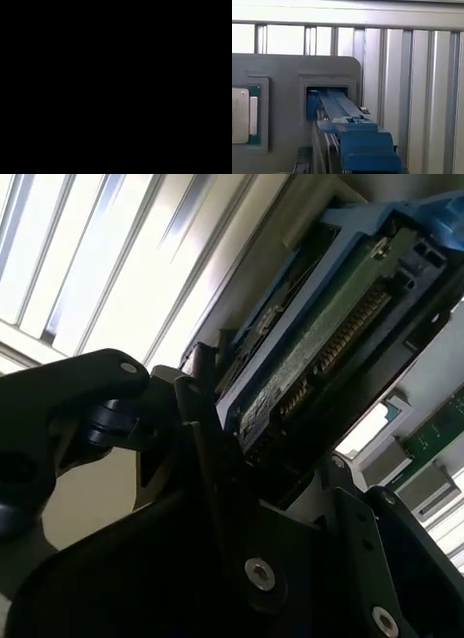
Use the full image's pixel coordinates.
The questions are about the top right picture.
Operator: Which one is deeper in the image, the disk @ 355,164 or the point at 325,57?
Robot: point at 325,57
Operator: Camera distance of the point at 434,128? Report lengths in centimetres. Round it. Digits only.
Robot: 27
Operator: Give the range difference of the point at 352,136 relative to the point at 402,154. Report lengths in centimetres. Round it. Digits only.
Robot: -15
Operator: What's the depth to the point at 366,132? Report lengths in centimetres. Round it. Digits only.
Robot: 12
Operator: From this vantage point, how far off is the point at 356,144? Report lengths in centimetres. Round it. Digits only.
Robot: 11
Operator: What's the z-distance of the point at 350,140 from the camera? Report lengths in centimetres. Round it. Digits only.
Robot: 12
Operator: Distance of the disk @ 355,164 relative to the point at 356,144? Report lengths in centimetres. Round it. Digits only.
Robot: 1
